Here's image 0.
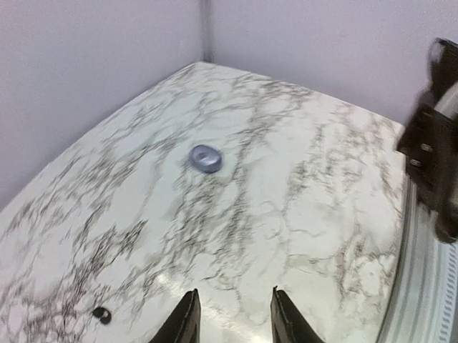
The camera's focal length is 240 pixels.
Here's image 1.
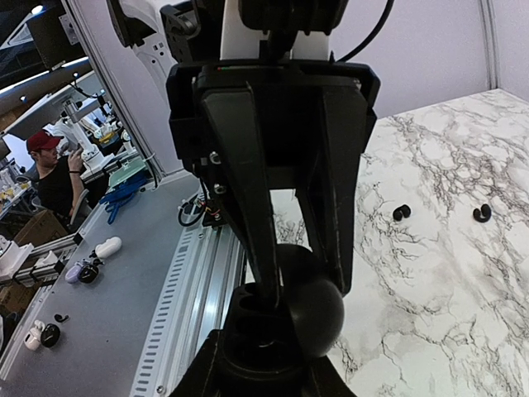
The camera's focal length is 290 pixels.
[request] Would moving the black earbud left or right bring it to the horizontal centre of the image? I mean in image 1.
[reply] left
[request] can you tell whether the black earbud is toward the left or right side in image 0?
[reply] left
